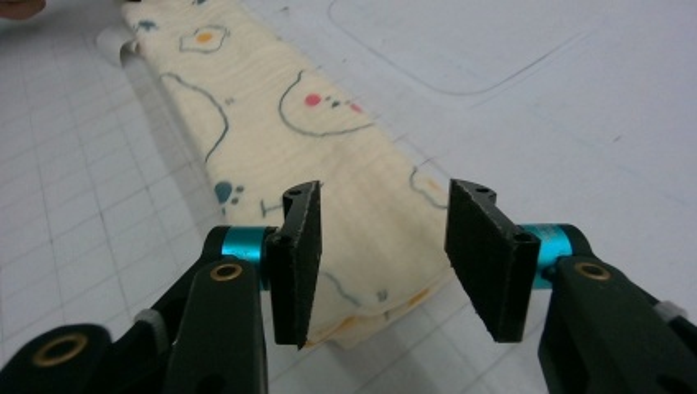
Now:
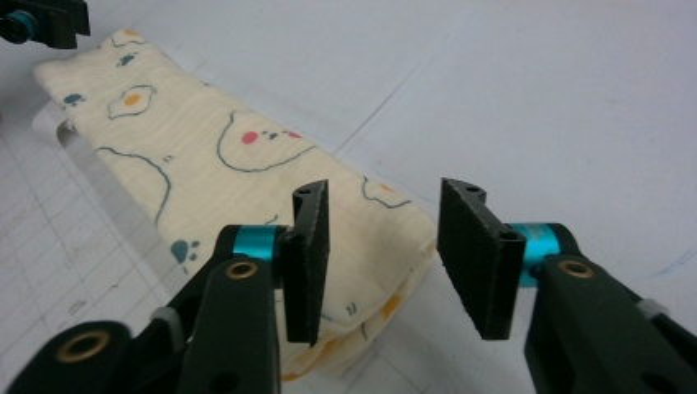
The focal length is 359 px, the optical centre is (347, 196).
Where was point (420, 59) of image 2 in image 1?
[579, 29]
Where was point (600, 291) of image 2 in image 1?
on the gripper
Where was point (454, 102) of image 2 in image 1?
[615, 70]
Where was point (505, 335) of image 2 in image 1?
on the gripper
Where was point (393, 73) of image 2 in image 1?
[552, 35]
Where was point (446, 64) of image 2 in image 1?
[607, 38]
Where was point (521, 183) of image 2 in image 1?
[684, 146]
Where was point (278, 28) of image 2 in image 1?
out of view
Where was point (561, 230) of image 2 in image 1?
on the gripper
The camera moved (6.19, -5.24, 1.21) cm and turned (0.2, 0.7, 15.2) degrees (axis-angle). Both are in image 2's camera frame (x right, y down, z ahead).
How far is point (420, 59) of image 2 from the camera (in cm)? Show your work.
Same point in image 1: (579, 29)
Lens distortion: small
Corrected for the turn = (579, 29) rotated by (-0.2, -0.7, -15.2) degrees = (521, -22)
Disparity in x = 521 - 420 = 101 px
Pixels from centre = 521 - 347 = 174 px
Depth = (focal length * move right - pixels from centre * move ahead) / disparity = (359 * 6.19 - 174 * 1.21) / 101 = (2222.21 - 210.54) / 101 = 2011.67 / 101 = 19.9 cm
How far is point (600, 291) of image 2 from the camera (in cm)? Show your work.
Same point in image 1: it moves with the camera, so can't triangulate
Depth: about 6.0 cm
